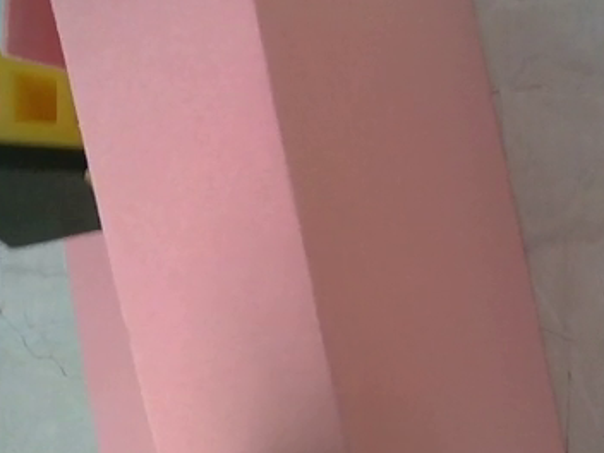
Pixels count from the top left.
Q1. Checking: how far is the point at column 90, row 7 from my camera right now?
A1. 10.7 cm.

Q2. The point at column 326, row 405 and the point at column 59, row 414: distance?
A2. 23.1 cm.

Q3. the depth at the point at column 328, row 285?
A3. 8.8 cm.

